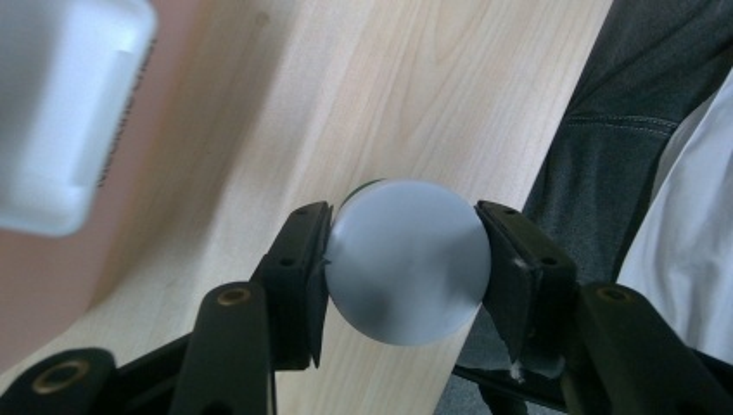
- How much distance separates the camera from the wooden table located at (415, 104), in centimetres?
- 18 cm.
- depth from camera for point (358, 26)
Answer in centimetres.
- 17 cm.
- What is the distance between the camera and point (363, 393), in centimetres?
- 19 cm.
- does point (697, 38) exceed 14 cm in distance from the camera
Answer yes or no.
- Yes.
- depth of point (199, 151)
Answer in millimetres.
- 167 mm.
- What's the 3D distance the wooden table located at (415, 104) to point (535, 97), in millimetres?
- 62 mm.
